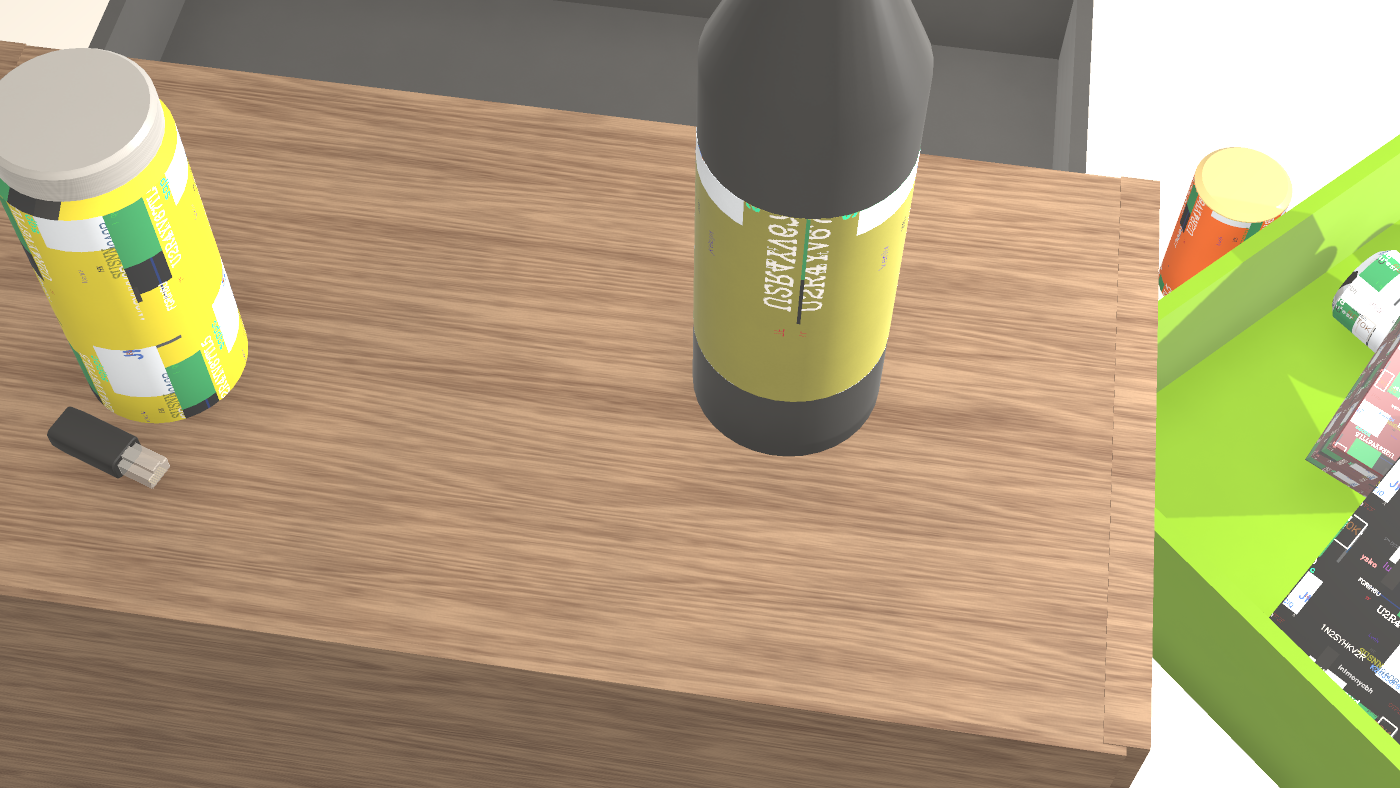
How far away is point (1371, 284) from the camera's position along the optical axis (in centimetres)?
128.4

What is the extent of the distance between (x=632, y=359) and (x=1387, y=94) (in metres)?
0.937

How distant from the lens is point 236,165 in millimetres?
807

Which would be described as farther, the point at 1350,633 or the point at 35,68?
the point at 1350,633

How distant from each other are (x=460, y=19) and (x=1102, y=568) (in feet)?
1.545

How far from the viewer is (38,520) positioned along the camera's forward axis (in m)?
0.710

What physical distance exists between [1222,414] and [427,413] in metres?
0.729

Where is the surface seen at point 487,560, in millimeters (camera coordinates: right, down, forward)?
(-81, 63, 703)

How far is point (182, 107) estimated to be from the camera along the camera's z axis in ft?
2.707

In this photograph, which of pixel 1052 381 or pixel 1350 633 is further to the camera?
pixel 1350 633

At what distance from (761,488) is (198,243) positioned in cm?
23.1

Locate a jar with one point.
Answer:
(118, 234)

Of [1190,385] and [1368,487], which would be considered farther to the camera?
[1190,385]

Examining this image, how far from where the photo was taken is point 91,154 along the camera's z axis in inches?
24.03

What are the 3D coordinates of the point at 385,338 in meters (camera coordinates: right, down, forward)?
(-0.129, -0.023, 0.758)

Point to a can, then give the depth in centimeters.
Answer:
(1223, 210), 124.2 centimeters

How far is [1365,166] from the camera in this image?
1265 mm

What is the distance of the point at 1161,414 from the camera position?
1292 mm

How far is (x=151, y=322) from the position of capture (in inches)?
26.58
